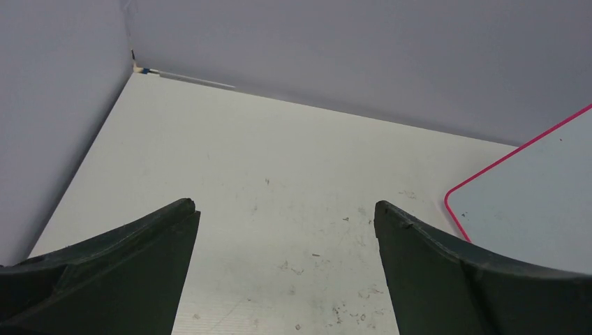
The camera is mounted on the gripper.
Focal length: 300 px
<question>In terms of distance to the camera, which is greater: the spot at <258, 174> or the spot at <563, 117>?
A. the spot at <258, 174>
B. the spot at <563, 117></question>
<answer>B</answer>
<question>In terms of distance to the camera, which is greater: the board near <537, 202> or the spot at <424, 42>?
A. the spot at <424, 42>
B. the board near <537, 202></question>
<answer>A</answer>
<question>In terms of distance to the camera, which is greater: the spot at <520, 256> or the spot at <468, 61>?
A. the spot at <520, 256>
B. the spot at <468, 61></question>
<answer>B</answer>
